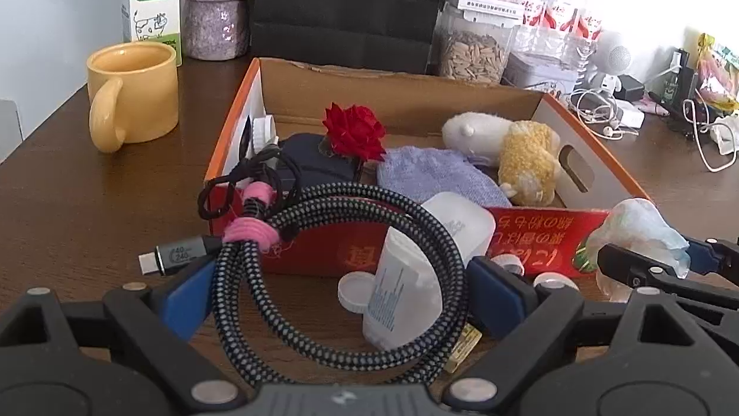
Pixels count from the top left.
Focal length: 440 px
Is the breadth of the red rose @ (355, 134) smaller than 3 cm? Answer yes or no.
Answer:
No.
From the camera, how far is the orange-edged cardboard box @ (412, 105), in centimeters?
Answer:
46.7
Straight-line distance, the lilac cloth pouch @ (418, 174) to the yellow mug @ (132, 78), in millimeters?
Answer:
270
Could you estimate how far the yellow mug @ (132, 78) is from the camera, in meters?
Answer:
0.364
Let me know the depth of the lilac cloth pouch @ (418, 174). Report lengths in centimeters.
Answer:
37.9
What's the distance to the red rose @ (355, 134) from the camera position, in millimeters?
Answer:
352
